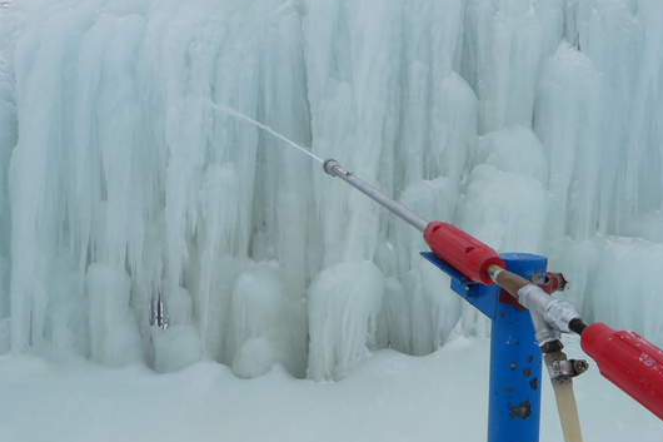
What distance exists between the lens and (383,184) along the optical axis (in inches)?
132

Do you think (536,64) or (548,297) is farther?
(536,64)

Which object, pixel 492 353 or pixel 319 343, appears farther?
pixel 319 343

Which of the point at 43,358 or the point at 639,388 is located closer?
the point at 639,388

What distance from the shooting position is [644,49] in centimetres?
292

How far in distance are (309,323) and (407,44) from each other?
77.4 inches

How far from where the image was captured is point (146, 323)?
3.88 meters

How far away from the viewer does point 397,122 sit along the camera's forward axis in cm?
332

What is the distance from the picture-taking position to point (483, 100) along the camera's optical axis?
3.26m

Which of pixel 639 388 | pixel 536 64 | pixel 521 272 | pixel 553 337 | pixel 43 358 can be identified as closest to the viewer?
pixel 639 388

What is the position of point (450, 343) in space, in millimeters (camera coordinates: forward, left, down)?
(3092, -755, 773)

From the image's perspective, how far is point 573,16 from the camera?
10.1 ft

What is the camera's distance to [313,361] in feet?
10.5

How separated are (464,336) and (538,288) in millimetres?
2574

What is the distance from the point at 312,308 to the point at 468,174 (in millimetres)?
1378

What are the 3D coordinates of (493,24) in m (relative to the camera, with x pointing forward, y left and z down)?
(3.15, -1.06, -1.28)

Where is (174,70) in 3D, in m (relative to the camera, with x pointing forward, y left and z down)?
(3.43, 1.07, -1.03)

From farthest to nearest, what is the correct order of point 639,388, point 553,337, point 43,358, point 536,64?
point 43,358
point 536,64
point 553,337
point 639,388

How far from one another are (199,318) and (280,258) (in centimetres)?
74

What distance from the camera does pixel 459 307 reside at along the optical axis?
10.6ft

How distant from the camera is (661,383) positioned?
1.69 ft

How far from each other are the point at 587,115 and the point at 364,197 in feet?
4.89

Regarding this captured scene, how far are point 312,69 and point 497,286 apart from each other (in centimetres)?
269
